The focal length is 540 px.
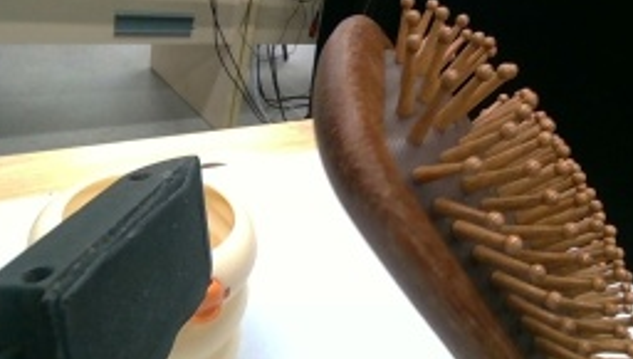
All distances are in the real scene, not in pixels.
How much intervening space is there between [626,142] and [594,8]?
0.318 meters

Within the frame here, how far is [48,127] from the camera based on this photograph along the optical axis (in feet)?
5.511

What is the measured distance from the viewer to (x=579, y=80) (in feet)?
3.946

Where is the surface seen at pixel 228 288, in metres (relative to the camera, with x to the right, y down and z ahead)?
(-0.039, 0.050, 0.261)

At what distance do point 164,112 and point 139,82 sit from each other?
0.786ft

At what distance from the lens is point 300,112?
198.5cm

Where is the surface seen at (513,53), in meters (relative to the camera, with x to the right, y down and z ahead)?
(0.520, -0.334, 1.348)

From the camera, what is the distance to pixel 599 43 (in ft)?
3.747

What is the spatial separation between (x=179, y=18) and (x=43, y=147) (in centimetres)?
51.2

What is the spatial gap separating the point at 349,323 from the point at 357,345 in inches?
0.77

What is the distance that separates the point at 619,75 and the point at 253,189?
0.996m

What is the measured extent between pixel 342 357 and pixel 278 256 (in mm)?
102

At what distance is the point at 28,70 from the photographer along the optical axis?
1963mm

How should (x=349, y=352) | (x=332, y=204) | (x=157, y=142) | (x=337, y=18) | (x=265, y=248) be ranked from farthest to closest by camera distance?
(x=337, y=18), (x=157, y=142), (x=332, y=204), (x=265, y=248), (x=349, y=352)

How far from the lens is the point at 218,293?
255 mm

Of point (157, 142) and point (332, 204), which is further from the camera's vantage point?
point (157, 142)

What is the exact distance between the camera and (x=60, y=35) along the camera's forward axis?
4.689 ft

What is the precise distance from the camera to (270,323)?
0.365 metres

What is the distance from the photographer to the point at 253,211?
18.43 inches

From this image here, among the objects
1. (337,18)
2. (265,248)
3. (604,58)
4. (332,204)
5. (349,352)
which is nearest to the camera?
(349,352)

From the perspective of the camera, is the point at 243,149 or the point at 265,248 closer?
the point at 265,248

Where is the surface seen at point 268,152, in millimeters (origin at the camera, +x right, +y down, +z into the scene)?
(-49, -30, 586)

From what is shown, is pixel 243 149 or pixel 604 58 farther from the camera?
pixel 604 58
